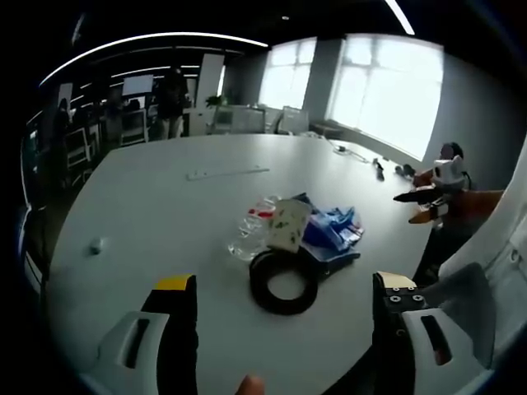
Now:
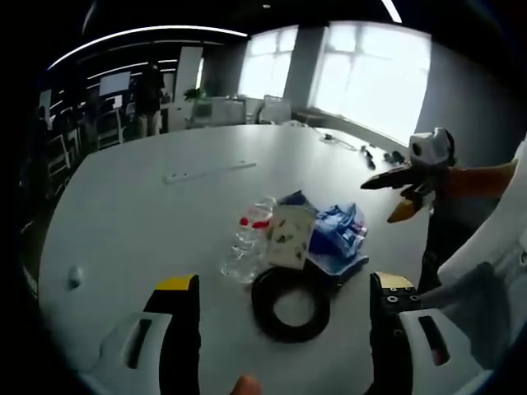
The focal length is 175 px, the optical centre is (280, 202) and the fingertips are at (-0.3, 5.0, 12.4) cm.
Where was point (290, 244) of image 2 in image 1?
[286, 229]
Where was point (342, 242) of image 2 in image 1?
[335, 237]
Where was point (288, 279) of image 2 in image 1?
[283, 261]
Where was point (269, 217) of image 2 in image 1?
[273, 210]
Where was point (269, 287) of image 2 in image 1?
[266, 265]
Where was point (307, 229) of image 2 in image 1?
[302, 219]
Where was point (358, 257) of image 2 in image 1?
[350, 252]
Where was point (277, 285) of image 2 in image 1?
[273, 265]
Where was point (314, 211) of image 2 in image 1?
[315, 209]
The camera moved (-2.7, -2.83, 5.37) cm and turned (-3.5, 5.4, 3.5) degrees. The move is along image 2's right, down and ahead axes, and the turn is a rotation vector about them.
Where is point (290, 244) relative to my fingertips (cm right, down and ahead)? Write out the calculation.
Match in image 1: (286, 229)
Lens distortion: small
With the camera's turn undone = (286, 229) rotated by (3.5, -5.4, -3.5) degrees = (271, 218)
Parallax in y = 218 − 244 = -26 px
Pixels from centre = 218 − 202 = 16 px
Depth = (focal length × move down − pixels from centre × move ahead) ÷ parallax = (175 × (-2.83) − 16 × 5.37) ÷ (-26) = (-495.25 − 85.92) ÷ (-26) = -581.17 ÷ (-26) = 22.4 cm
Right of the camera = (x − centre x) × depth ÷ focal length = (290 − 280) × 22.4 ÷ 175 = 1.3 cm
Down from the camera = (y − centre y) × depth ÷ focal length = (244 − 202) × 22.4 ÷ 175 = 5.4 cm
From the fingertips = (right, down, depth) − fingertips = (1.3, 5.4, 22.4) − (-0.3, 5.0, 12.4) = (1.6, 0.4, 10.0) cm
Between the fingers? no
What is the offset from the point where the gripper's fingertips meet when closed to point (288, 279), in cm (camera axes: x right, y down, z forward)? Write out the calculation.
Match in image 1: (283, 261)
Lens distortion: too large to triangulate
Depth ≈ 23.5 cm
Right of the camera ≈ 1.1 cm
Down from the camera ≈ 11.0 cm
From the fingertips = (right, down, depth) − fingertips = (1.1, 11.0, 23.5) − (-0.3, 5.0, 12.4) = (1.4, 6.0, 11.1) cm
Between the fingers? no
